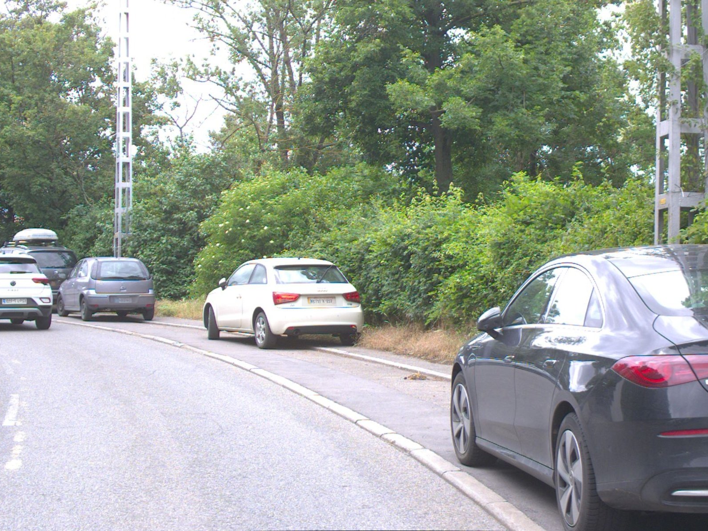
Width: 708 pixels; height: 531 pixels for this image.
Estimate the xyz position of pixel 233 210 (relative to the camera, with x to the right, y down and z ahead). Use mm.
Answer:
(-2818, -1272, 35633)

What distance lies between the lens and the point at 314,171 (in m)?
41.4

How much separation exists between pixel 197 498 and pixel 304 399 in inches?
256

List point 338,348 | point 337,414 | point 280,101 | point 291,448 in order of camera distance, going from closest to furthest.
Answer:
point 291,448, point 337,414, point 338,348, point 280,101

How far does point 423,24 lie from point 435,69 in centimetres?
157

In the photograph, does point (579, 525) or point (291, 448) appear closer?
point (579, 525)

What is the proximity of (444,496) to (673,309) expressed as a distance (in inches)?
104

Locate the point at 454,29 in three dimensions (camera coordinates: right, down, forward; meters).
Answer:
(1.94, -4.55, 29.37)

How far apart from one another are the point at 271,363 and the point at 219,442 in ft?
26.5

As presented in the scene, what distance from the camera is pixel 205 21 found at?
47.2 metres

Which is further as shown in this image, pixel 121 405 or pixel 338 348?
pixel 338 348

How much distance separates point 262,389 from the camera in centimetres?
1709

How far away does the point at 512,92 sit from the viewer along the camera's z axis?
2831cm

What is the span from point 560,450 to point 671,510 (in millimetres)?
1539

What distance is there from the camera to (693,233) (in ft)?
45.1

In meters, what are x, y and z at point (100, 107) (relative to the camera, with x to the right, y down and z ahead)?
(-6.87, -4.27, 41.19)

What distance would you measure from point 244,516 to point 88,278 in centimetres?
2664

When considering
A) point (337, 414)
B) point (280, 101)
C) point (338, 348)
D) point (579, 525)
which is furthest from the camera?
point (280, 101)

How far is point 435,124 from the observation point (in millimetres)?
32311

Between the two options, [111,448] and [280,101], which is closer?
[111,448]

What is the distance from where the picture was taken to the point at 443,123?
30.4 m

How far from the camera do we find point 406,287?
23.4m

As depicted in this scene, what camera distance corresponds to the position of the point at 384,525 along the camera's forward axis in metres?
8.51
